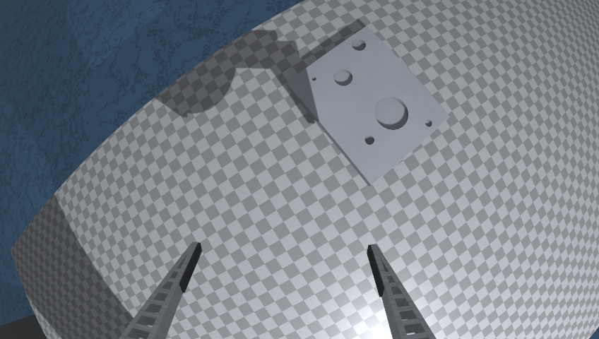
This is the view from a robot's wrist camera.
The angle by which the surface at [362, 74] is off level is 0 degrees.
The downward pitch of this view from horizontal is 83 degrees.
